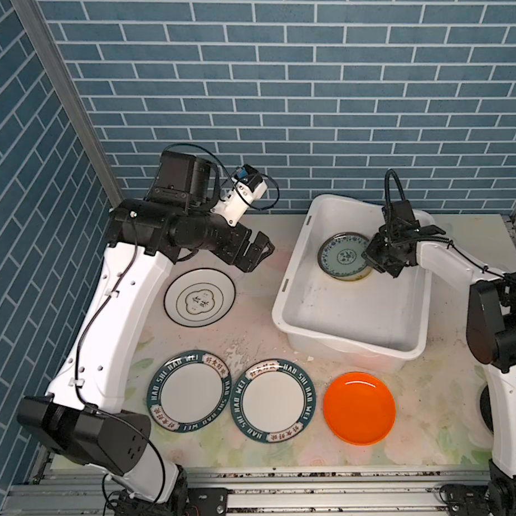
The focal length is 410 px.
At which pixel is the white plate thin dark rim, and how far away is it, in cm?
(201, 296), 104.8 cm
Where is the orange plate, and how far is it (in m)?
(359, 407), 0.870 m
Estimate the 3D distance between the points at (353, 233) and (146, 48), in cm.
65.9
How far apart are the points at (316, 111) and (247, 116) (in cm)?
17.0
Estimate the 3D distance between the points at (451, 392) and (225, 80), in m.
0.864
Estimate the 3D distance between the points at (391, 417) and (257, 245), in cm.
48.5
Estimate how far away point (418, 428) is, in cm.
84.8
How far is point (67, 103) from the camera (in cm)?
96.0
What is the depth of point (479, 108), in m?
1.005
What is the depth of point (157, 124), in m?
1.033
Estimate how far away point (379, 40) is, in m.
0.878
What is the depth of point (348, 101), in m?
0.985
